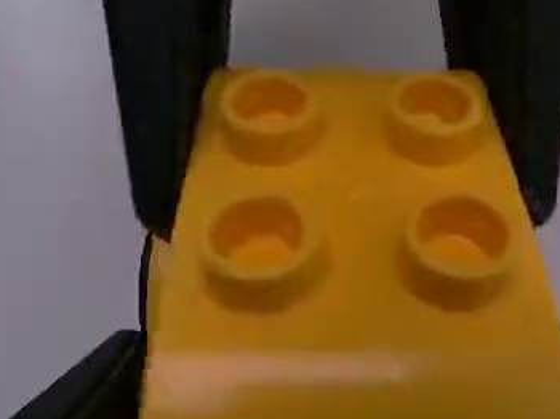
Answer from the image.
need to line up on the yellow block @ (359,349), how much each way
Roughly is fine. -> 1 millimeter right / 36 millimeters up
